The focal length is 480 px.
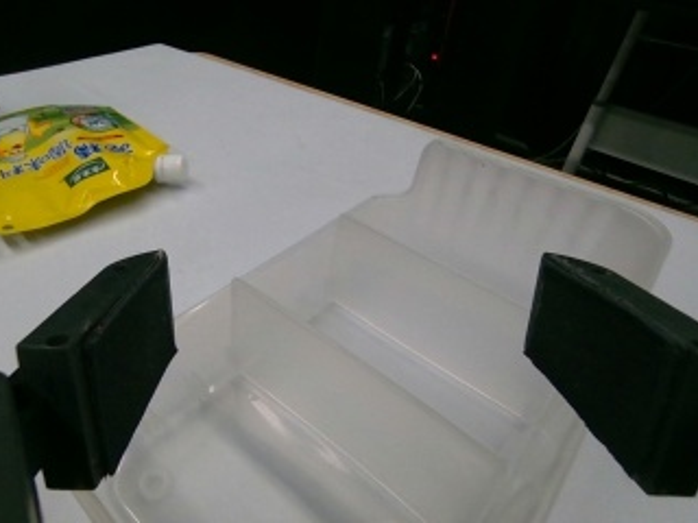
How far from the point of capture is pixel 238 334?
0.707 ft

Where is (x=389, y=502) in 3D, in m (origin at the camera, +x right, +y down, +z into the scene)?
(0.016, 0.099, 0.195)

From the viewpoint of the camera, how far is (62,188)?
1.066ft

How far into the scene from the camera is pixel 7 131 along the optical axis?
14.83 inches

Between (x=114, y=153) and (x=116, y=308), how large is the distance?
33.4 cm

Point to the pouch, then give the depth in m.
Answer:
[53, 164], 0.344 m

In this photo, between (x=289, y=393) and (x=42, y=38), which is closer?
(x=289, y=393)

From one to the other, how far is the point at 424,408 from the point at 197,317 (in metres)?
0.098

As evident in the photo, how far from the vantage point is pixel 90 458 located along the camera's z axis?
6.4 centimetres

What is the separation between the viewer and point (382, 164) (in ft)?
1.425

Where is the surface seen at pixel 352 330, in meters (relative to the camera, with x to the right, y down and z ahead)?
(0.001, 0.039, 0.269)

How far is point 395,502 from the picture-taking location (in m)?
0.195

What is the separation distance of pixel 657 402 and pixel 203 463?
177 millimetres

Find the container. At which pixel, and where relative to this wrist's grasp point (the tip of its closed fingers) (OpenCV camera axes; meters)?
(456, 327), offset (0.052, 0.026, 0.122)

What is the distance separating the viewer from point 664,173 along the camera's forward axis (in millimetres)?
1478

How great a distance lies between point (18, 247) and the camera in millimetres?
292

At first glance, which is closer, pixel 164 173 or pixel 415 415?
pixel 415 415

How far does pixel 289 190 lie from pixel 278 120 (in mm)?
142

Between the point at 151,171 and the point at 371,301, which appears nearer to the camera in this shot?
the point at 371,301
